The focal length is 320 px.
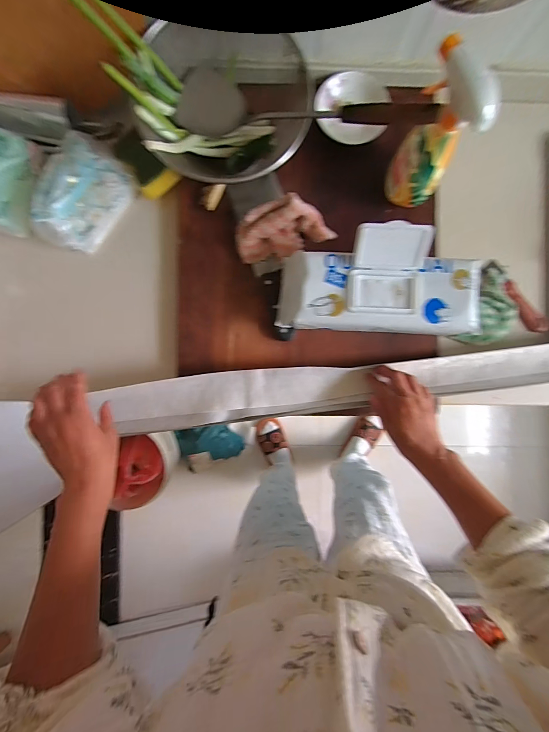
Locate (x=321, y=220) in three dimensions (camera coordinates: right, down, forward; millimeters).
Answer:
(75, -230, 509)

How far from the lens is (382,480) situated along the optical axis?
0.84 m

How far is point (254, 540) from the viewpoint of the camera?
617 mm

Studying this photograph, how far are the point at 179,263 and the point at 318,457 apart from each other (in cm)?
101.6

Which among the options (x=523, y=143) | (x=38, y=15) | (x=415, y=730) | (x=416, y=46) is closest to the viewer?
(x=415, y=730)

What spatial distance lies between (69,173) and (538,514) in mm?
2066

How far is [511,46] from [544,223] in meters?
0.27

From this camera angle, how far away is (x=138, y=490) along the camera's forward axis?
972mm

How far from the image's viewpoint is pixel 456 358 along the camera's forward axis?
1.767 ft

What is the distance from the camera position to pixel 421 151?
1.432 ft

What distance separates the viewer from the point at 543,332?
562 millimetres

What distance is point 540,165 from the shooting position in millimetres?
578

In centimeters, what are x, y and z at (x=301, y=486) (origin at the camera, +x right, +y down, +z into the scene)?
(11.0, 49.4, 131.4)

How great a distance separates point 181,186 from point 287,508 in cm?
72.3

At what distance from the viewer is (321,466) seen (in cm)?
131.1

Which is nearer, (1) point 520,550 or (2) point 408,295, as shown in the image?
(1) point 520,550

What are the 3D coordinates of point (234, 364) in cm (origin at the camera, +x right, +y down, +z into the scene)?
(-6.6, -0.2, 52.8)

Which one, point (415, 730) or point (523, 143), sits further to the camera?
point (523, 143)

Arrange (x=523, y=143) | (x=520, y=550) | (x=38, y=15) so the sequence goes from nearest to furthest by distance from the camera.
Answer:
(x=520, y=550)
(x=38, y=15)
(x=523, y=143)

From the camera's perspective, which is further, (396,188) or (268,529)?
(268,529)

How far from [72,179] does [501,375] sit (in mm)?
732

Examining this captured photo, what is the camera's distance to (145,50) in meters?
0.42

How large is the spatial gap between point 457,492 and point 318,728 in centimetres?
29.7
